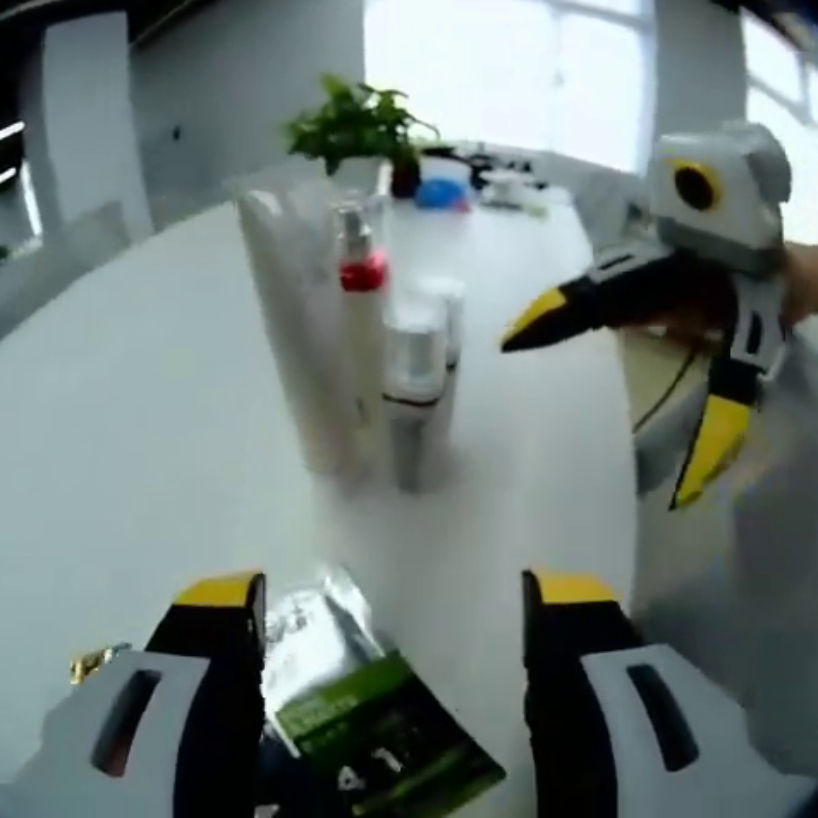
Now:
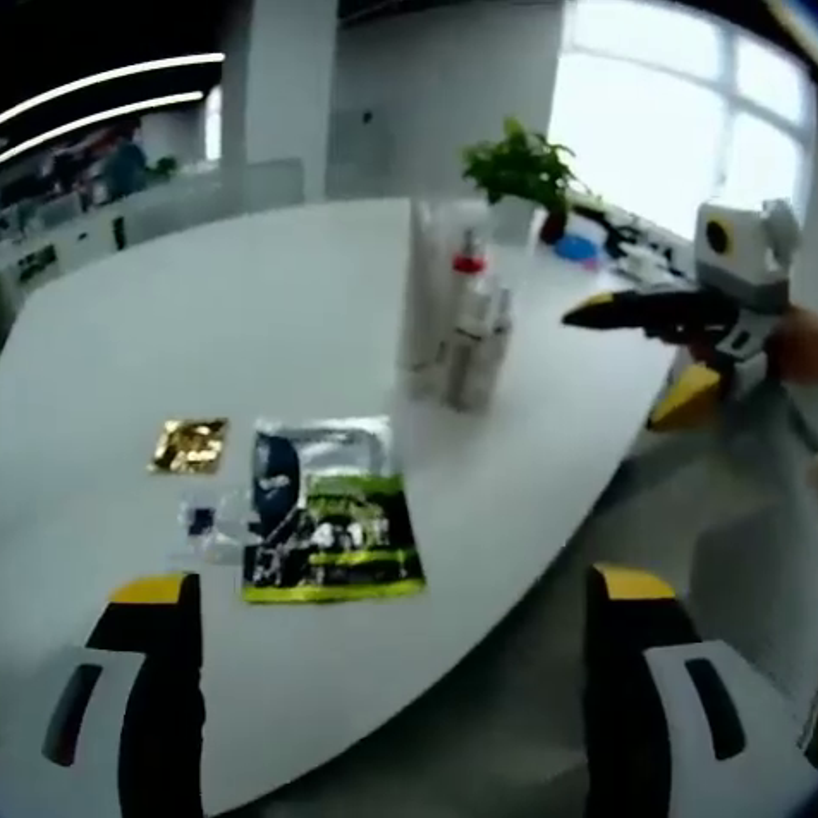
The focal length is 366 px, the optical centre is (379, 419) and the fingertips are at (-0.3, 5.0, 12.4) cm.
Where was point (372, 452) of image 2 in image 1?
[341, 629]
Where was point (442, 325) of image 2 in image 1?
[353, 379]
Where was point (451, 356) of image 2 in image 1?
[386, 426]
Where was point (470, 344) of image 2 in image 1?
[419, 415]
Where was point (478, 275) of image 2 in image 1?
[387, 292]
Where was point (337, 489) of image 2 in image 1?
[326, 712]
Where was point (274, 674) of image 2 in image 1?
out of view
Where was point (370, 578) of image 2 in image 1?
[437, 799]
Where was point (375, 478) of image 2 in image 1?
[365, 669]
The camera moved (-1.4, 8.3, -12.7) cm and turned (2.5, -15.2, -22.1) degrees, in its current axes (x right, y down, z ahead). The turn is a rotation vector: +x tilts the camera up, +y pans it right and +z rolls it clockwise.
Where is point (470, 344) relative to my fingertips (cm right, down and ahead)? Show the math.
In image 1: (419, 415)
Lens distortion: small
Without the rotation = (419, 415) rotated by (-2.5, 15.2, 22.1) degrees = (516, 467)
Parallax in y = 467 - 344 = 123 px
Pixels from centre = 467 - 419 = 48 px
Depth = (focal length * move down - pixels from centre * move ahead) / parallax = (366 * 8.3 - 48 * (-12.7)) / 123 = (3037.8 - (-609.6)) / 123 = 3647.4 / 123 = 29.7 cm
Right of the camera ~ 7.7 cm
Down from the camera ~ -6.3 cm
From the fingertips = (right, down, depth) - fingertips = (7.7, -6.3, 29.7) - (-0.3, 5.0, 12.4) = (8.0, -11.3, 17.3) cm
Between the fingers? no
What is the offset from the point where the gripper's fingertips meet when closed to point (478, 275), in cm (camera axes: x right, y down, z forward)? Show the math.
In image 1: (387, 292)
Lens distortion: too large to triangulate
Depth ~ 30.1 cm
Right of the camera ~ 8.9 cm
Down from the camera ~ -12.8 cm
From the fingertips = (right, down, depth) - fingertips = (8.9, -12.8, 30.1) - (-0.3, 5.0, 12.4) = (9.2, -17.8, 17.7) cm
Between the fingers? no
